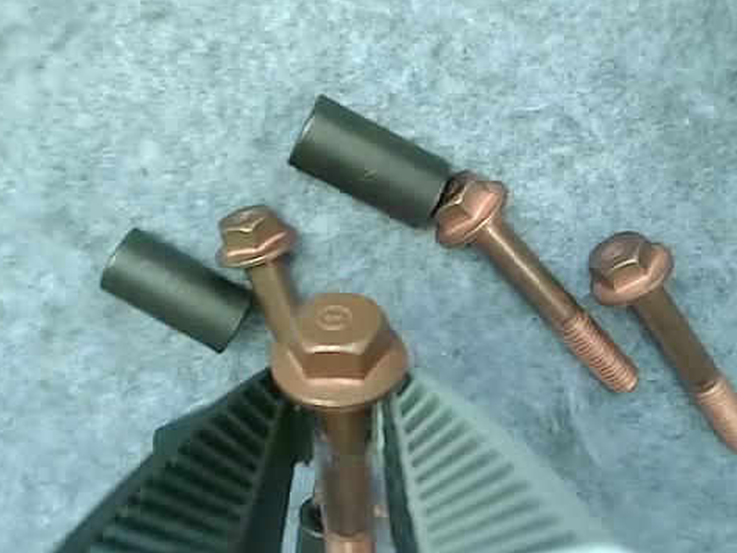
Question: Depth to the copper bolt at (342, 362), please. [cm] Digits only.
Answer: 10.6

Question: Less than 30 cm between the lens and point (407, 28)? True or false?
Answer: true

Question: Looking at this photo, what's the depth of point (410, 276) (cm)? Digits only.
Answer: 18.0

Question: Now find how far point (627, 287) is from the copper bolt at (342, 362). [cm] Digits only.
Answer: 8.6

